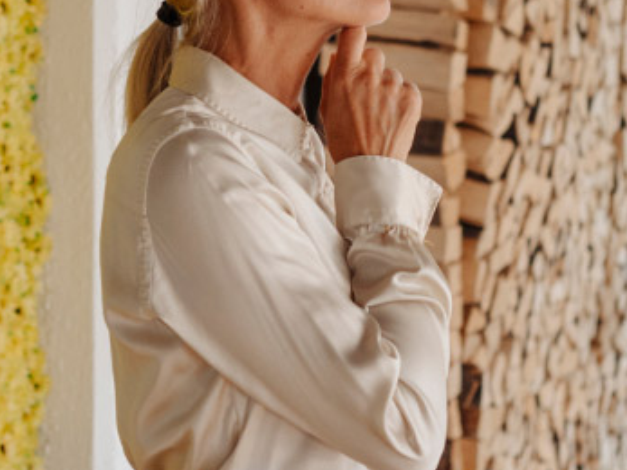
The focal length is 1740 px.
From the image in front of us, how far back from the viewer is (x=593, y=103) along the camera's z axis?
4.58m

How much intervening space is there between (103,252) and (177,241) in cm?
10

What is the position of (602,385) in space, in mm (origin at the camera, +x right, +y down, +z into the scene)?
(786, 410, 4838)

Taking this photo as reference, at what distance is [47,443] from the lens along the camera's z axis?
267cm

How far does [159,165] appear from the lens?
143 centimetres

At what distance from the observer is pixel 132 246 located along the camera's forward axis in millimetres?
1430

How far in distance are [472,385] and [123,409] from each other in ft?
7.64

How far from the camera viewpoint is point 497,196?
3.81 meters

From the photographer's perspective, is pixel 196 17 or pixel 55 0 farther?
pixel 55 0

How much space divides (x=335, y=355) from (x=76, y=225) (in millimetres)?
1342

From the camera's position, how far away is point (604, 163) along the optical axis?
4.72m

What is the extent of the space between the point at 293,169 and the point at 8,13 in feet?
3.77

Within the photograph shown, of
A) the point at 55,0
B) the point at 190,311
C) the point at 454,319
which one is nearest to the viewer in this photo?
the point at 190,311

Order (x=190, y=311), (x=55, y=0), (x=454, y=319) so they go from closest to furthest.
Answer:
(x=190, y=311), (x=55, y=0), (x=454, y=319)

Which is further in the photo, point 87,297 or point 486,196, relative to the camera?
point 486,196

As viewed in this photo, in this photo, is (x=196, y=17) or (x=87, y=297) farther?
(x=87, y=297)

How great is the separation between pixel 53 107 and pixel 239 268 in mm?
1314

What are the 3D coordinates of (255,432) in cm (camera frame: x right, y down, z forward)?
(-5, 16, 144)

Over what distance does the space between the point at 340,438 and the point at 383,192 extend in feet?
0.72

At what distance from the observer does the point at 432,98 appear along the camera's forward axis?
3.59 meters

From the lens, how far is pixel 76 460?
2.66 metres

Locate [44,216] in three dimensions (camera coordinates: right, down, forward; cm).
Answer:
(-41, -3, 264)

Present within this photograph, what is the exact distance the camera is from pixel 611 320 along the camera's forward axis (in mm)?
4864
